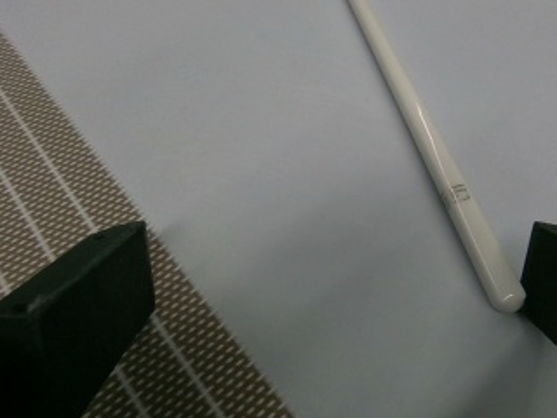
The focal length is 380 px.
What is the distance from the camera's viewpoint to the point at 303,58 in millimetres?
143

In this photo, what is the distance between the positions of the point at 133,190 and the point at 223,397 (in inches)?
2.62

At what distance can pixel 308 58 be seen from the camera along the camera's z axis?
0.143 metres

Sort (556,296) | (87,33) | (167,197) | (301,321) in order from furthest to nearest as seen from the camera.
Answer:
(87,33) → (167,197) → (301,321) → (556,296)

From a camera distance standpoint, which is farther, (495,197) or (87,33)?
(87,33)

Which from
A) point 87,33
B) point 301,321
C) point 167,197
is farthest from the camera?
point 87,33

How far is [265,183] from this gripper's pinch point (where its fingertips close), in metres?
0.026

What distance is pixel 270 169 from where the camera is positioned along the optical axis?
120 mm

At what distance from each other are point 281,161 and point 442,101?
61 mm

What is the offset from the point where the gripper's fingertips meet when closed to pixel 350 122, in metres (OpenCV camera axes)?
(0.008, -0.037, 0.014)

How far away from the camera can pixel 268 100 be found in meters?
0.134

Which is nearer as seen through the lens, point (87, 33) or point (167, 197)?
point (167, 197)

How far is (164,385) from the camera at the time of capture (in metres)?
0.091

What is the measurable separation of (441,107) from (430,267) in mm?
60

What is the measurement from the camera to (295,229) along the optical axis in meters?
0.109

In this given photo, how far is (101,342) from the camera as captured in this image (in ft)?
0.228

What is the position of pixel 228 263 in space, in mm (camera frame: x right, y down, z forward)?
(-13, 15, 106)

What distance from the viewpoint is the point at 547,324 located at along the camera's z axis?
7.7 cm

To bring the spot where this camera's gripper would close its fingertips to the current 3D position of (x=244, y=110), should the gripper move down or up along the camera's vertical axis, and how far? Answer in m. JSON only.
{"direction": "up", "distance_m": 0.042}

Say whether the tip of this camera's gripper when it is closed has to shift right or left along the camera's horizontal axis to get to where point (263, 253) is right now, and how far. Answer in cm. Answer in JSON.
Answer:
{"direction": "left", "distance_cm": 2.1}

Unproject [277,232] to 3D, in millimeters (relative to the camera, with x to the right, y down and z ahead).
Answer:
(0, 7, 109)

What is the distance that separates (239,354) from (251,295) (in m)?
0.015

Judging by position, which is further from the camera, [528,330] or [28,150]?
[28,150]

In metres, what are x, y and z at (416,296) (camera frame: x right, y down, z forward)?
(0.037, 0.023, 0.097)

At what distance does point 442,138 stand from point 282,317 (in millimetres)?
77

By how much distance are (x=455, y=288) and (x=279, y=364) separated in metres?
0.050

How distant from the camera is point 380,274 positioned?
0.101 m
